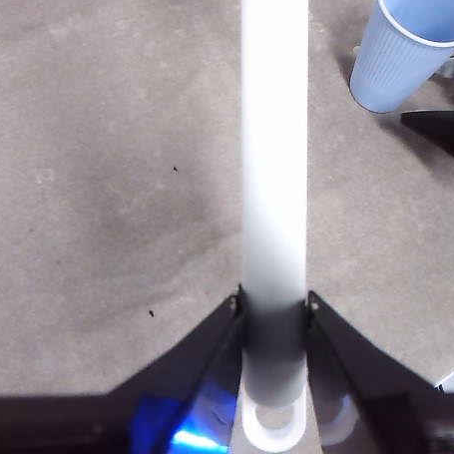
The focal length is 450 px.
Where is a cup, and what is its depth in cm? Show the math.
Location: (410, 45)
Edges: (365, 28), (450, 56)
Apparent size = √((450 − 365)² + (56 − 28)²) = 89 px
Real size ≈ 7.2 cm
Distance = focal length × real size / apparent size = 450 × 7.2 / 89 = 36.4 cm
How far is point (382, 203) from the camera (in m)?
0.40
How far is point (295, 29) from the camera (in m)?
0.11
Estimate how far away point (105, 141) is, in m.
0.38
